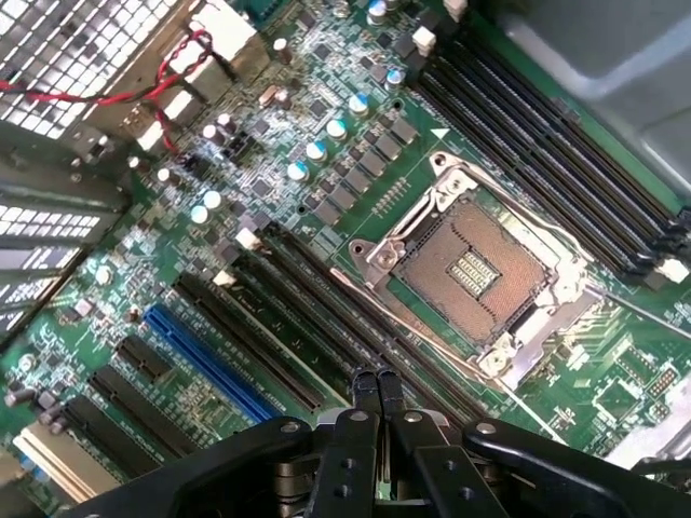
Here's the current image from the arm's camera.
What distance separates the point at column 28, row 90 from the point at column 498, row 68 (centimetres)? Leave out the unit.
18.4
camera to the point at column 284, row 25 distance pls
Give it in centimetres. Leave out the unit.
19.8
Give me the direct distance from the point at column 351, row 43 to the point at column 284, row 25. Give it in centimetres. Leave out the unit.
3.3
